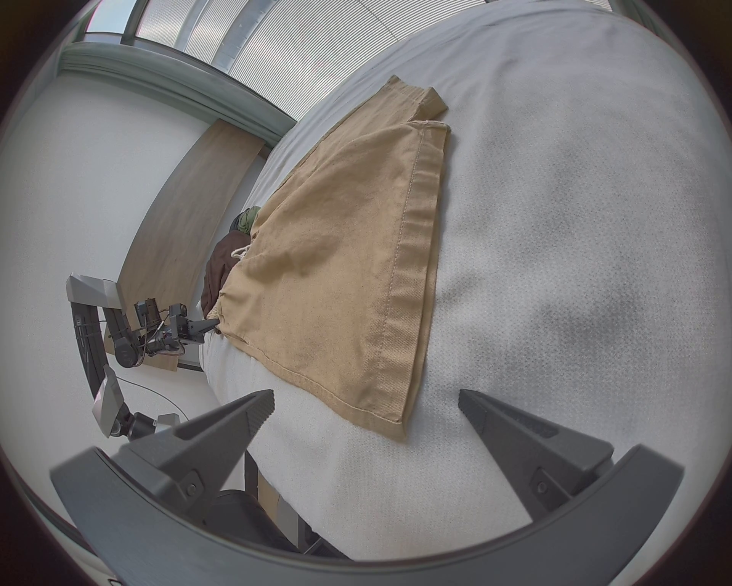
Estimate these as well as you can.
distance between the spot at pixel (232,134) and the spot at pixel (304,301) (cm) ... 151.5
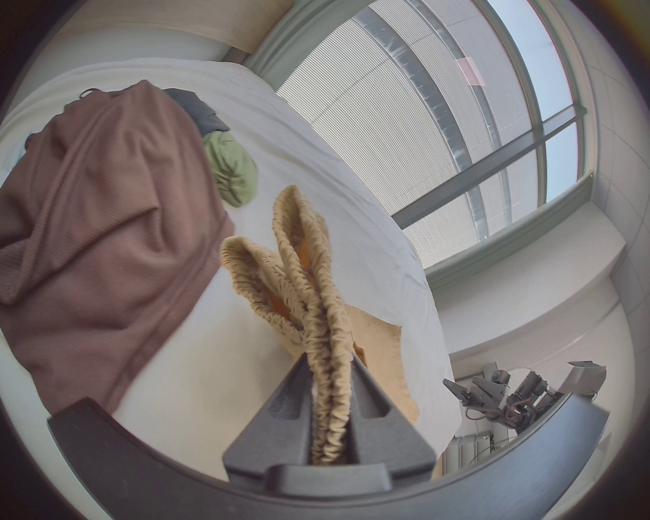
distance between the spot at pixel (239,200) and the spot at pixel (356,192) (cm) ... 66.9
